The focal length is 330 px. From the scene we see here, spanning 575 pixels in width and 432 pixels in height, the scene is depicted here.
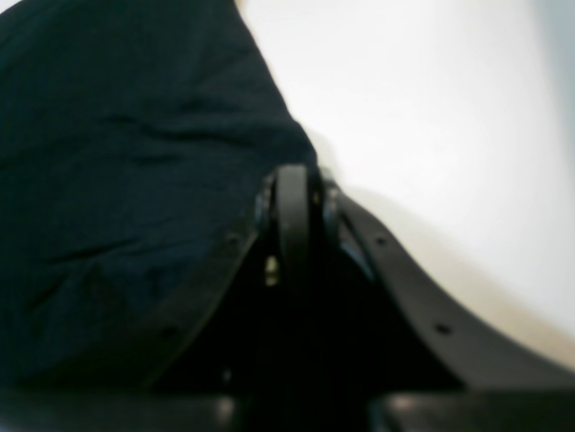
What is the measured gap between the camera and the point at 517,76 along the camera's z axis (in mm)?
117

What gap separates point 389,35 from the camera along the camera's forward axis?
13.4 centimetres

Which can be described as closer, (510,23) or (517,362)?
(517,362)

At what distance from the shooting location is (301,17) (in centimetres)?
15.0

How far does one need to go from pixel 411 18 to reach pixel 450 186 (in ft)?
0.25

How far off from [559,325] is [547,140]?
62 mm

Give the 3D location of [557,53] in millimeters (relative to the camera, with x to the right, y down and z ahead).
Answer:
(104, -62, 118)

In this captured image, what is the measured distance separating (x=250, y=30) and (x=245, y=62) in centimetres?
1.7

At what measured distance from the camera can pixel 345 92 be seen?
0.434 feet

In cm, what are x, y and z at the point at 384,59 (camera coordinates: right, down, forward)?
(4.0, -6.4, 13.2)

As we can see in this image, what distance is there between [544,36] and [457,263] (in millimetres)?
98

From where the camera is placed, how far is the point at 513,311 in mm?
97

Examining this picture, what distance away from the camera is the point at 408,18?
0.13 metres

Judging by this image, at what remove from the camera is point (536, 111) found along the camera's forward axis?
0.11 m

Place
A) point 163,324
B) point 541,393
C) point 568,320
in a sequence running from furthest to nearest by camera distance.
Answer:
point 568,320, point 163,324, point 541,393

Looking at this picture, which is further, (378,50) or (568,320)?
(378,50)

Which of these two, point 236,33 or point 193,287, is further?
point 236,33

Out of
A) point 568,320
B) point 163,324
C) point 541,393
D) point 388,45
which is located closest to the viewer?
point 541,393

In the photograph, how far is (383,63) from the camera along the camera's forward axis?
0.13 meters

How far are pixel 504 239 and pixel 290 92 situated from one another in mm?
99

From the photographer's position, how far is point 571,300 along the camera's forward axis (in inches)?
3.73

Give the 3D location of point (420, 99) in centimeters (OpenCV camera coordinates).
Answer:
(5.1, -4.5, 12.3)

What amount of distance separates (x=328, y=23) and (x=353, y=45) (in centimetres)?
1.7
